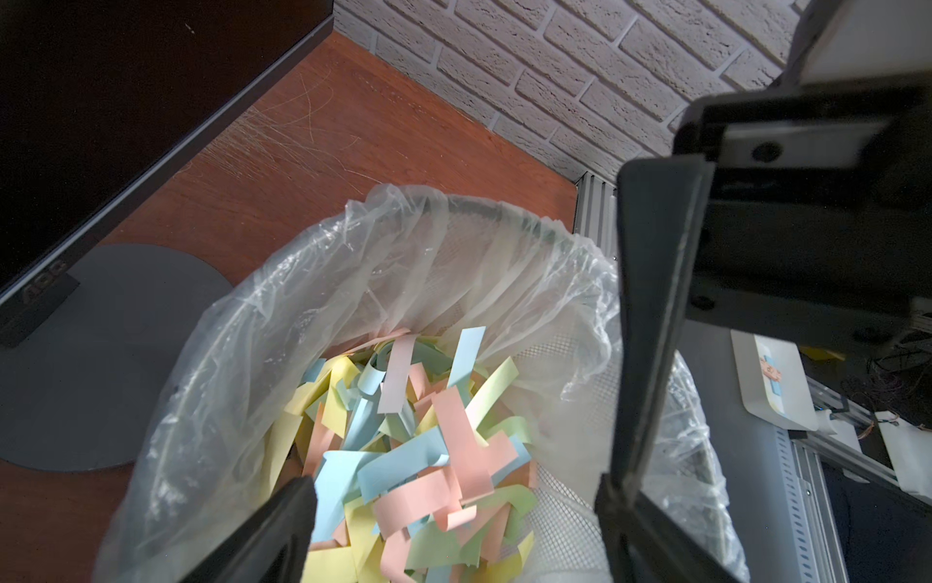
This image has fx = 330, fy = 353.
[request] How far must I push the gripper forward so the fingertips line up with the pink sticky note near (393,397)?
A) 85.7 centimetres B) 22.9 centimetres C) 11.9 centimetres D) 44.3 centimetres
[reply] C
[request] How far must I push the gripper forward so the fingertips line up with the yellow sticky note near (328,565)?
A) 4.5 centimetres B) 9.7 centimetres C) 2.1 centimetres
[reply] A
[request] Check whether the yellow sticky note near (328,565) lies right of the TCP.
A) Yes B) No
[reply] B
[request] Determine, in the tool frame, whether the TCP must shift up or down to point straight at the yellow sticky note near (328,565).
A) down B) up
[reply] A
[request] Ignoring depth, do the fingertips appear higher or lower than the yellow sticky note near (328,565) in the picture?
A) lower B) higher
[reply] B
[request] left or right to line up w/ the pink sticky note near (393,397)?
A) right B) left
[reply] B
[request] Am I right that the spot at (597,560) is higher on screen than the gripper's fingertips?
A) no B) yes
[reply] A
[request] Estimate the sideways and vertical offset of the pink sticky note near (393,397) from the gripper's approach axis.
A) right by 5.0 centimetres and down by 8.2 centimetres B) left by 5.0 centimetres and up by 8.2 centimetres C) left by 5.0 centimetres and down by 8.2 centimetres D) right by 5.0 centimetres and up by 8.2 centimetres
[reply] C
